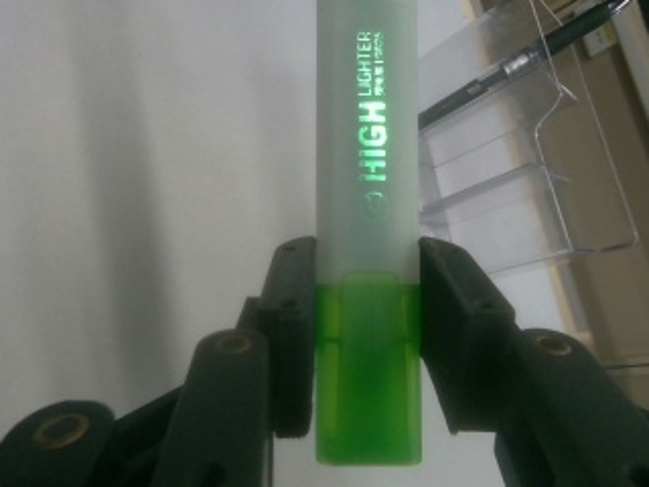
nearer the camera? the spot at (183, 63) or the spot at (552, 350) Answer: Should be the spot at (552, 350).
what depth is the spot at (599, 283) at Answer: Estimated at 139.7cm.
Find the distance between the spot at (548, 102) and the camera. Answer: Maybe 19.4cm.
